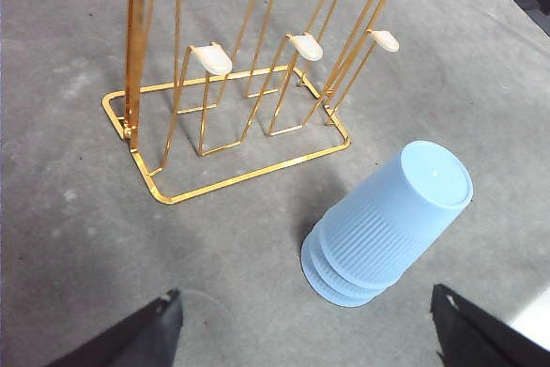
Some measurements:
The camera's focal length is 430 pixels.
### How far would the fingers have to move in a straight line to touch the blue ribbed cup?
18.4 cm

